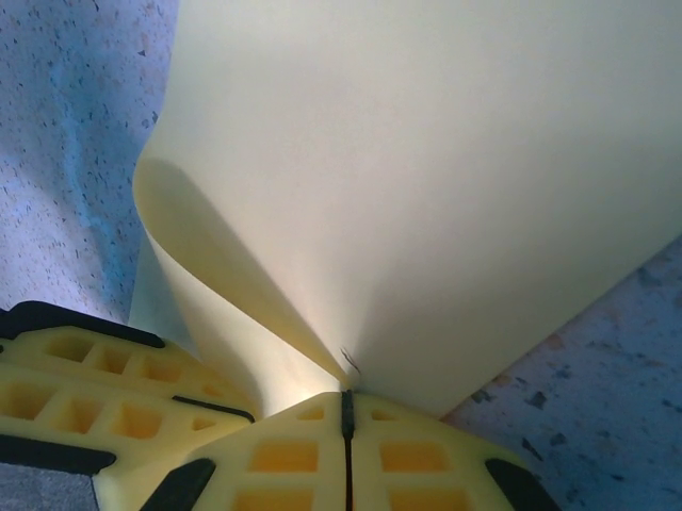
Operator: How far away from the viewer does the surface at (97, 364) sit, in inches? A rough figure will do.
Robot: 4 in.
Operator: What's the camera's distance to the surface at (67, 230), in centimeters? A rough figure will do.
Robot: 17 cm.
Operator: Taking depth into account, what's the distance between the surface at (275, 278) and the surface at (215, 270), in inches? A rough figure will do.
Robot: 1 in.
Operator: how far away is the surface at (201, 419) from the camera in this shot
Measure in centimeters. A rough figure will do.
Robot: 10 cm.
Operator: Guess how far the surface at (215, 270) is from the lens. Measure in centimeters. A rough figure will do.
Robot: 11 cm.
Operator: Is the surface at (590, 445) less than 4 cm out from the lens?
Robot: No.
